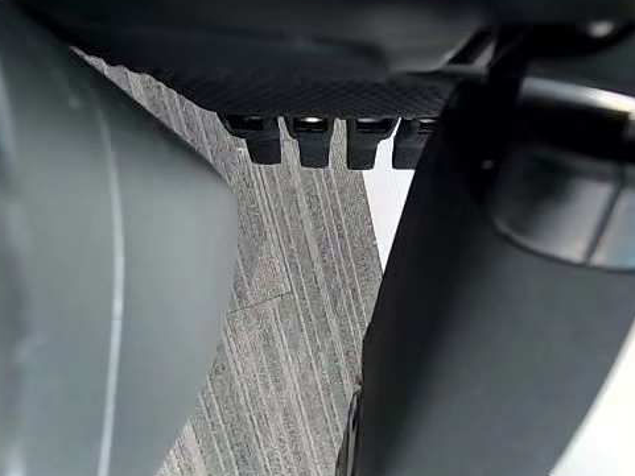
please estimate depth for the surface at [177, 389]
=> About 0.090 metres.
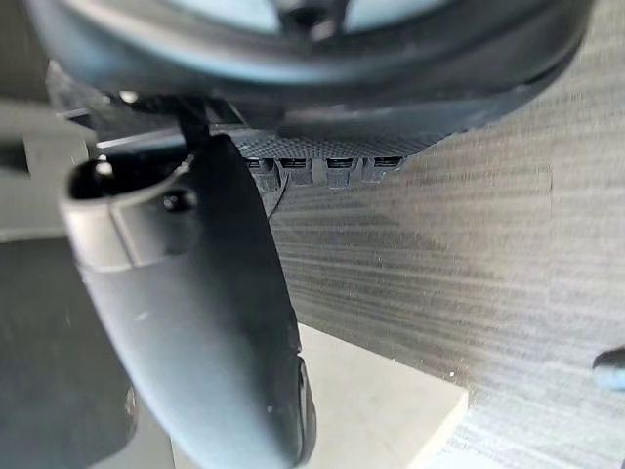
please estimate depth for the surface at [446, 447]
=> About 0.726 metres.
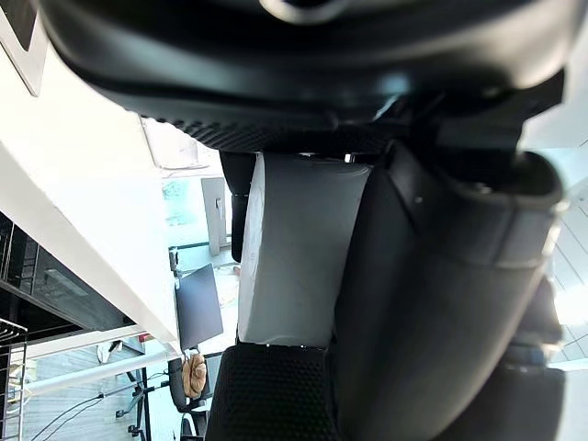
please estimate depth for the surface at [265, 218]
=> About 0.074 metres.
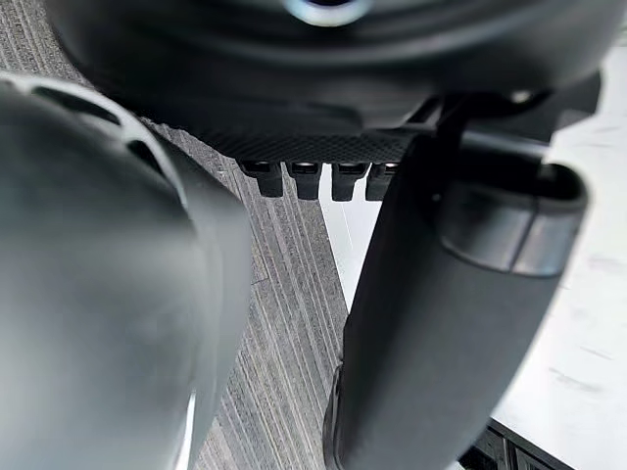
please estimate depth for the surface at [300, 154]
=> About 0.087 metres.
